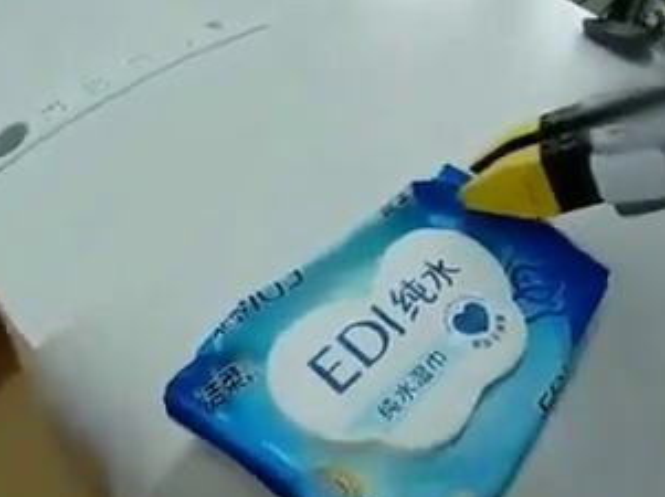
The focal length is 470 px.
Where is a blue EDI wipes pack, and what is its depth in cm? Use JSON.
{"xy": [383, 383], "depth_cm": 16.2}
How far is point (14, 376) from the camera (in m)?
0.173
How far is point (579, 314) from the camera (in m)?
0.189
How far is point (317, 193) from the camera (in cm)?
25.9
